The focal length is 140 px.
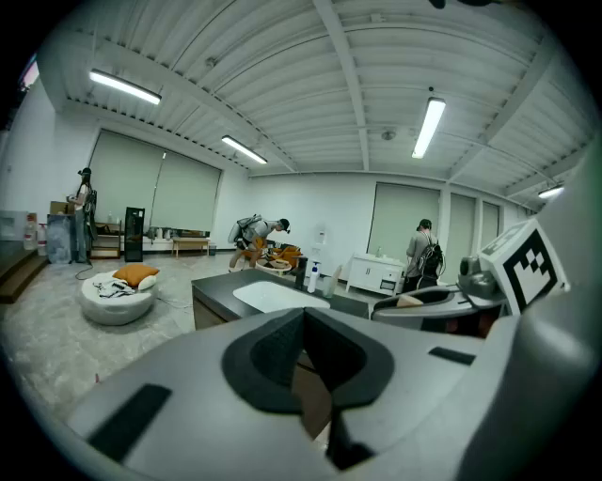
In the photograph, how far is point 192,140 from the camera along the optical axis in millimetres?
2425

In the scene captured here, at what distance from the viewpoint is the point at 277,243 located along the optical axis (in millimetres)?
3863

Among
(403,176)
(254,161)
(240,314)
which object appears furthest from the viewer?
(254,161)

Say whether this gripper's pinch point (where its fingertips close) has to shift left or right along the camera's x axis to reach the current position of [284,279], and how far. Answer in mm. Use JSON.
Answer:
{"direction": "left", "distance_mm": 126}

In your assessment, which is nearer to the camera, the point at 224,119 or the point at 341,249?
the point at 224,119

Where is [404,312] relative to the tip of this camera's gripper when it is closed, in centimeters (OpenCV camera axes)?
(8.7, 1.5, -0.4)

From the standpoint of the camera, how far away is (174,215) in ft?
9.080

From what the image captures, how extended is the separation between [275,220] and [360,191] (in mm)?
2372

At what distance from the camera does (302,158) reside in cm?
313.4

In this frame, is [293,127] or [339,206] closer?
[293,127]

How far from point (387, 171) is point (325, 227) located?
1861mm

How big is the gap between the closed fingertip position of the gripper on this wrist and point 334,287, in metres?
0.623

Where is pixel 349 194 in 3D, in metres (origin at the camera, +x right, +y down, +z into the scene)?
(1.077, -1.033, 3.112)

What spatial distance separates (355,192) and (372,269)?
1.753 meters

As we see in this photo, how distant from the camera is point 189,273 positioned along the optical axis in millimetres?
2040

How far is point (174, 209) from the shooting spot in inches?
107.93

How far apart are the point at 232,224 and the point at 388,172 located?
442.1cm

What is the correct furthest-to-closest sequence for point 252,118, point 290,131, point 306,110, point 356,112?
point 290,131 > point 252,118 > point 306,110 > point 356,112

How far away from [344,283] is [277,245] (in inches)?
79.40

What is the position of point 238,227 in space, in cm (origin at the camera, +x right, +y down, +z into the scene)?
(-109.9, -19.8, 228.5)

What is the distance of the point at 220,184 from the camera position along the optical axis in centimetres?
359.7

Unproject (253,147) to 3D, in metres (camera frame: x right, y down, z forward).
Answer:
(-1.140, -2.116, 2.838)

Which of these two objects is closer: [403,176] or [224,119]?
[224,119]

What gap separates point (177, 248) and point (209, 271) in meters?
1.149

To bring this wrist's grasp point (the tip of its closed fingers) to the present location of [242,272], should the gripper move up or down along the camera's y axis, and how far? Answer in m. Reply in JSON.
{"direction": "down", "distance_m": 0.157}

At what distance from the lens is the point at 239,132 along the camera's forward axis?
7.396 ft

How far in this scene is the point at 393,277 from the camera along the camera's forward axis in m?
2.307
